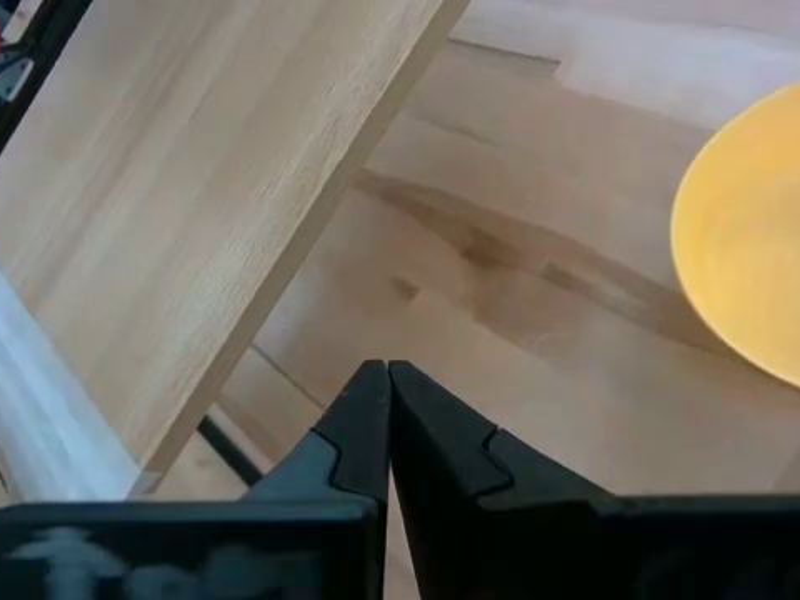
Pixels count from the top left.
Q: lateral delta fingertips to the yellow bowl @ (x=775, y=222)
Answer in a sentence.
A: Relative to the jaws, the side-to-side position of the yellow bowl is 16.4 centimetres to the right.
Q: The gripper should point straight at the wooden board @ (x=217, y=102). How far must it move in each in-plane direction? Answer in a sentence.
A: The gripper is lined up with the wooden board @ (x=217, y=102) once it moves 5.7 centimetres to the left and 5.4 centimetres up.
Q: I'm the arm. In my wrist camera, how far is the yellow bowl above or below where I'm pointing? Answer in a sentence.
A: The up/down offset of the yellow bowl from the tool axis, in the end effector's frame, is 0.9 centimetres up.
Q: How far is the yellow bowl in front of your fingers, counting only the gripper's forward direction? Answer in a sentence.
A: Only counting the approach direction, the yellow bowl is forward of the fingertip plane by 12.0 centimetres.
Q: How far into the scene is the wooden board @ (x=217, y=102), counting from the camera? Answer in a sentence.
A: Relative to the camera, the wooden board @ (x=217, y=102) sits at a depth of 19.6 centimetres.
